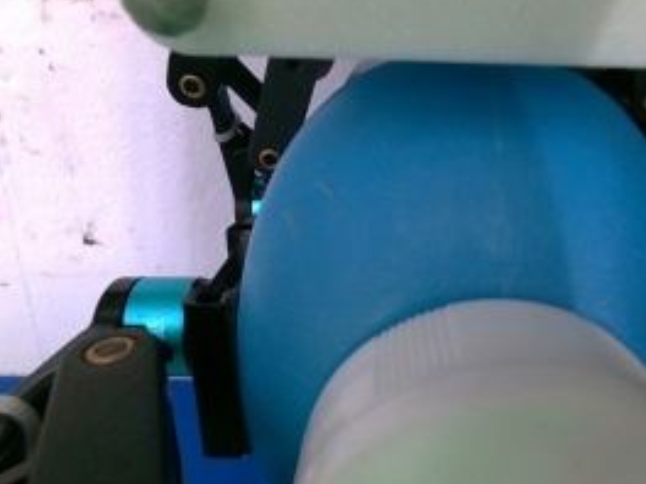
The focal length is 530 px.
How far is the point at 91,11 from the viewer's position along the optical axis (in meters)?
0.268

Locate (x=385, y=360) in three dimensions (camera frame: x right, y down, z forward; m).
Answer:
(0.008, 0.015, 0.067)

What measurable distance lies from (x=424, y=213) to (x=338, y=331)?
2.1 cm

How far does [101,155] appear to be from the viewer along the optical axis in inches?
11.41

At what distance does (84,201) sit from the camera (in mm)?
298

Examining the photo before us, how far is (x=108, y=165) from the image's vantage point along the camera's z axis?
29.1cm

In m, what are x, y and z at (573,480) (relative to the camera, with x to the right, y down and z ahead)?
(0.023, 0.022, 0.047)

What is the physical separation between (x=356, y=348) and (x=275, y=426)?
0.021 m

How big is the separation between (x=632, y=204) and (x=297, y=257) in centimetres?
5.1

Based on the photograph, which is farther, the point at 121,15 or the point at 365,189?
the point at 121,15

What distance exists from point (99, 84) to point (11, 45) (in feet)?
0.145

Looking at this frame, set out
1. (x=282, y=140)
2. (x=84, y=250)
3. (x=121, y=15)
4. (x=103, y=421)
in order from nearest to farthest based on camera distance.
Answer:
(x=103, y=421) < (x=282, y=140) < (x=121, y=15) < (x=84, y=250)

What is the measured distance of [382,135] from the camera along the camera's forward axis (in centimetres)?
7.8

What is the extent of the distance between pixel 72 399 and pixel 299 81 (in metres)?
0.073

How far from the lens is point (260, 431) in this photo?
8.9 cm

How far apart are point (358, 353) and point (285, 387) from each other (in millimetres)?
15

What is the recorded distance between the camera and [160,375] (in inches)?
3.20

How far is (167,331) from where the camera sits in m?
0.101

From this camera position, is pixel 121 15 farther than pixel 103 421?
Yes

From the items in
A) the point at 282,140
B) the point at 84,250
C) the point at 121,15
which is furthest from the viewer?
the point at 84,250

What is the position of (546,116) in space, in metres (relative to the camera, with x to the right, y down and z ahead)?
(0.033, -0.019, 0.075)

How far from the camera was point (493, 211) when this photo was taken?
2.84 inches

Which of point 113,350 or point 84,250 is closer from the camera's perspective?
point 113,350
